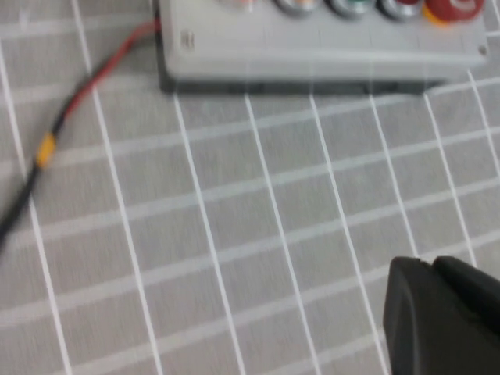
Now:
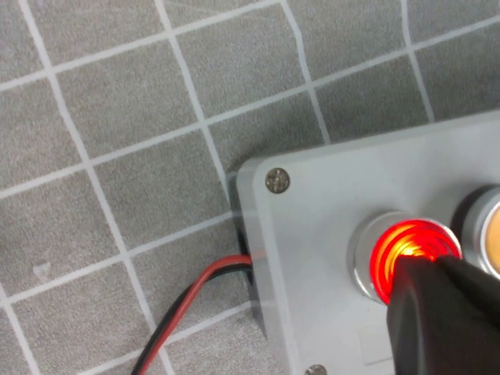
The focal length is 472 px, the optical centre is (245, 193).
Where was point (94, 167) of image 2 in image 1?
out of view
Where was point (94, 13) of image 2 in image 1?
out of view
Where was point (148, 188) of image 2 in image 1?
out of view
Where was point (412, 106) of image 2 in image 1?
out of view
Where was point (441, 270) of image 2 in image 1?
on the gripper
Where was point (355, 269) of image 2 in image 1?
out of view
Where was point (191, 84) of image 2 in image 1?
out of view
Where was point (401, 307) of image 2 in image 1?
on the gripper
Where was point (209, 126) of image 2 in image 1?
out of view
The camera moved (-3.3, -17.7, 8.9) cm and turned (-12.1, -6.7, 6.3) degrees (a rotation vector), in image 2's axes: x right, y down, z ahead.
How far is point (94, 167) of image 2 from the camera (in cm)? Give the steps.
In image 1: out of view, so can't triangulate
Estimated depth: about 18.9 cm
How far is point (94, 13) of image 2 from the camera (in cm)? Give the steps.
In image 1: out of view, so can't triangulate
Estimated depth: about 18.6 cm
